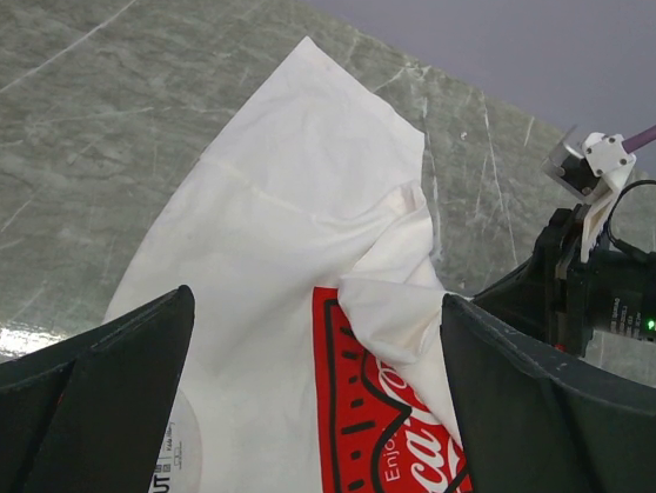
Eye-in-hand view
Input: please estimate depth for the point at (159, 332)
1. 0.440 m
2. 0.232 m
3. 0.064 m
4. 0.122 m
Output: 4.
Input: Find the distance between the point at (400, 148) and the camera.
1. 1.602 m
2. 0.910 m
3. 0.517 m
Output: 3.
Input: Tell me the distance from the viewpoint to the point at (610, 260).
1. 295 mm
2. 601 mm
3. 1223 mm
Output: 1.
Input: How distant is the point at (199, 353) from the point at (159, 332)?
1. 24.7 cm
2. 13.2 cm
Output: 1.
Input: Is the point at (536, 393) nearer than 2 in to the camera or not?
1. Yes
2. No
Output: 2.
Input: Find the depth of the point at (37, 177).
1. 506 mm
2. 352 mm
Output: 2.
